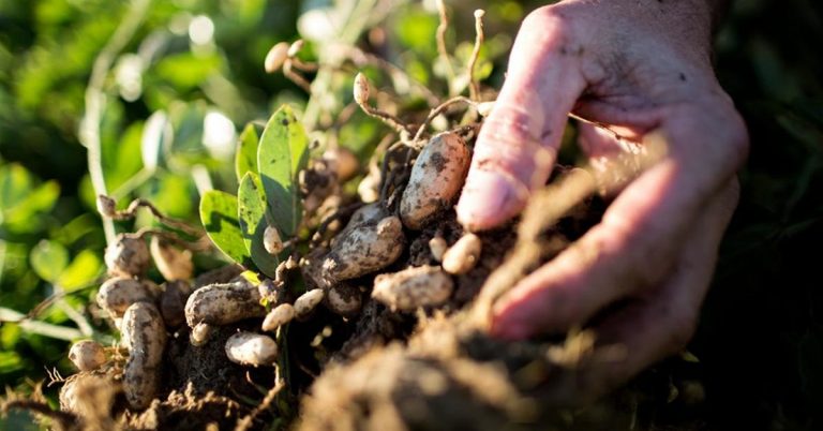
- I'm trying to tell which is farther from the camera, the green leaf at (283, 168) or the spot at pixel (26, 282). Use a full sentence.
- Of the green leaf at (283, 168) and the spot at pixel (26, 282), the one with the larger depth is the spot at pixel (26, 282).
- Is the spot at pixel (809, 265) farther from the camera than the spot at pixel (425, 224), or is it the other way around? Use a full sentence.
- Between the spot at pixel (809, 265) and the spot at pixel (425, 224), the object deeper in the scene is the spot at pixel (809, 265).
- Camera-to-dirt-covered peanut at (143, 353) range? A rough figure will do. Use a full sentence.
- The dirt-covered peanut at (143, 353) has a depth from the camera of 362 mm.
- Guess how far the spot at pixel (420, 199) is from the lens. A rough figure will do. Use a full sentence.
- The spot at pixel (420, 199) appears at a camera distance of 354 mm.
